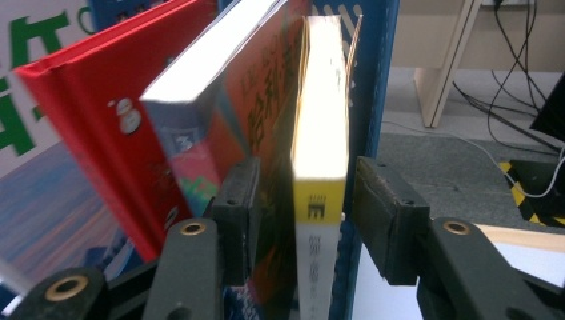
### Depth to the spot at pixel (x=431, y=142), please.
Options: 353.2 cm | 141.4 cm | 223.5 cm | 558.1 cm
141.4 cm

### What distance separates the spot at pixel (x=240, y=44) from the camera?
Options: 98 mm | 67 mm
98 mm

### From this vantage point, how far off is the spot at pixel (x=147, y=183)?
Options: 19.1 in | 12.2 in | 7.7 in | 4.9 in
4.9 in

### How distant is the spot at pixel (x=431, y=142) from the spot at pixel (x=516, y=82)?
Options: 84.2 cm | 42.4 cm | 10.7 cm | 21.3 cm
84.2 cm

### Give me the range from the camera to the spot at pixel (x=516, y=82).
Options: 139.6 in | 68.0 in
68.0 in

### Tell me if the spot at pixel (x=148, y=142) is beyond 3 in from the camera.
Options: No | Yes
Yes

